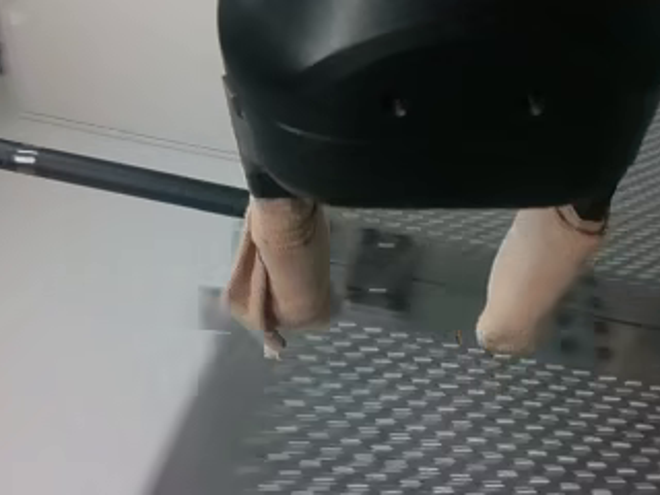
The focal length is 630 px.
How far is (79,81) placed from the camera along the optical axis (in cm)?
186.2

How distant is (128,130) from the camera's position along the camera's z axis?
6.303 ft

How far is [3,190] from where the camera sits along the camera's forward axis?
135.1 centimetres

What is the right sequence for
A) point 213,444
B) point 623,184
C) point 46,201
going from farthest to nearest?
point 46,201 → point 623,184 → point 213,444

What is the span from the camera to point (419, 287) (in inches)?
19.96

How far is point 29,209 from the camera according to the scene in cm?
130.6

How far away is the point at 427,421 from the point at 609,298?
0.745ft

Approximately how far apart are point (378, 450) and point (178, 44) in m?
1.548

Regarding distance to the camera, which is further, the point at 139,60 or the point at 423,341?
the point at 139,60

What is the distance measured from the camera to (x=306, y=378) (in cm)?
42.1

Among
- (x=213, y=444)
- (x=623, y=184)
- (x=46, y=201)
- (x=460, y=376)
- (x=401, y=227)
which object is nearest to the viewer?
(x=213, y=444)

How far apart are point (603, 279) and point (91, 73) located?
166.0 cm

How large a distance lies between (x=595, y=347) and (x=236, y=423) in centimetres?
28.1

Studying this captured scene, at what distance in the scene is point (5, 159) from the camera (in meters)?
0.637

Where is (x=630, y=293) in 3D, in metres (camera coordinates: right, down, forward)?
(0.263, 0.041, 0.533)

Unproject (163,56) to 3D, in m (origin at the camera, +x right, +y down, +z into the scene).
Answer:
(-0.443, -0.512, 1.748)

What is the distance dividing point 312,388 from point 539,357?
176 millimetres

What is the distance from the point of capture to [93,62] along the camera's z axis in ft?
5.952

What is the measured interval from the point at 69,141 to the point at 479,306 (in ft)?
5.527

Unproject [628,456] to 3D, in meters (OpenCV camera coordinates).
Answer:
(0.197, 0.139, 0.399)

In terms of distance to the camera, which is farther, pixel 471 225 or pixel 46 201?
pixel 46 201

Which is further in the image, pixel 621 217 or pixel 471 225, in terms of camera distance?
pixel 621 217

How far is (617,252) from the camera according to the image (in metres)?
0.580
